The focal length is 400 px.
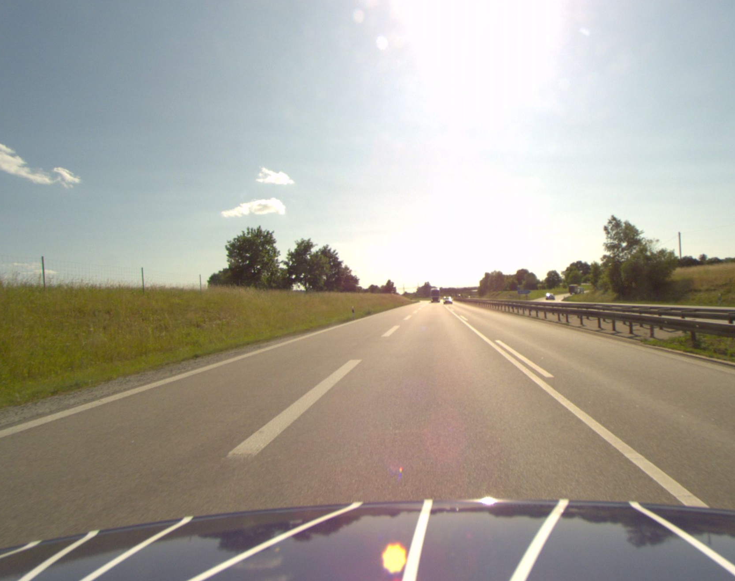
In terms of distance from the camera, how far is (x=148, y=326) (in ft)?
58.3

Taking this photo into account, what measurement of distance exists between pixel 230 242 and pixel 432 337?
32175 mm

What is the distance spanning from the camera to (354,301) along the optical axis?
57.4 meters

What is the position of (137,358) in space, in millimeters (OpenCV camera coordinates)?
(-7359, 2248, 14511)

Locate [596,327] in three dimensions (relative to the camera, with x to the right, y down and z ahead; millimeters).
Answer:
(9576, 1528, 15348)

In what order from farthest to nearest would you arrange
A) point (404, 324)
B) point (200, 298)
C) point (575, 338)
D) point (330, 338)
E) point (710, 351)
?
point (200, 298), point (404, 324), point (330, 338), point (575, 338), point (710, 351)

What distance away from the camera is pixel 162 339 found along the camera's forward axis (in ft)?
55.1

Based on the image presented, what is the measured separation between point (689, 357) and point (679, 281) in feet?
142

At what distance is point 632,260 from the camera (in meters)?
43.6

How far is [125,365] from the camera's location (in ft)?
44.9

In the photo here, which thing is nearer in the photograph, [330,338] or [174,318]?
[330,338]

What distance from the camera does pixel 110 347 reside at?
14200 millimetres

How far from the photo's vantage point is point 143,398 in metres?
7.93

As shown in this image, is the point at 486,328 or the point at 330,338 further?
the point at 486,328

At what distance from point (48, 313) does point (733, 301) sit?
140ft

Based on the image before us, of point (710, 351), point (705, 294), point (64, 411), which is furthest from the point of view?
point (705, 294)

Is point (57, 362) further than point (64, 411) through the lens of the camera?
Yes

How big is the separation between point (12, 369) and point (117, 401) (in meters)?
5.08

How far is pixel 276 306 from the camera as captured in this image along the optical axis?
103 ft

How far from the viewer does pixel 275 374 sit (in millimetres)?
9477

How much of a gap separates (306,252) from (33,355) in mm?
51880

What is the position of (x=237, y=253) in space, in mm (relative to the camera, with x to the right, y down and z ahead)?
(-12130, -3536, 41512)

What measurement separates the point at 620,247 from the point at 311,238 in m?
44.9
